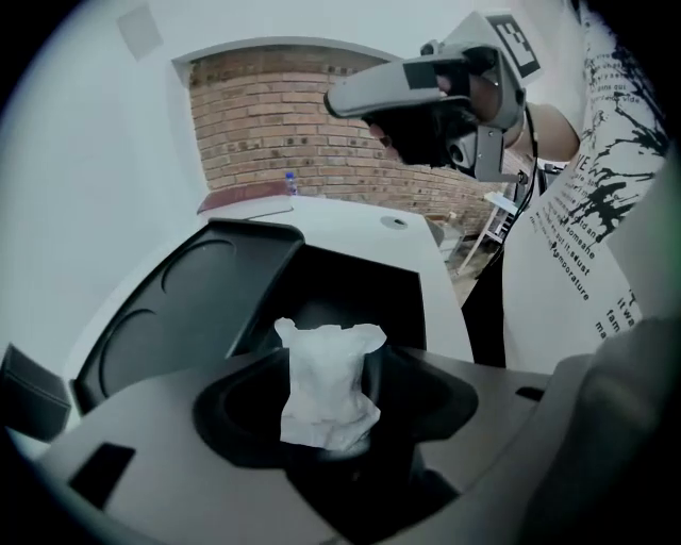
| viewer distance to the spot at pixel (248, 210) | 14 inches |
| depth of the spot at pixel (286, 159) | 35 inches |
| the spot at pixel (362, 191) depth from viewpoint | 47 inches |
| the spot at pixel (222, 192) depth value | 16 inches |
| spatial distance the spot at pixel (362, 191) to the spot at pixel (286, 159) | 24 inches |
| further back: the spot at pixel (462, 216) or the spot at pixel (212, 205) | the spot at pixel (462, 216) |
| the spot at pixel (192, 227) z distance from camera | 14 inches |
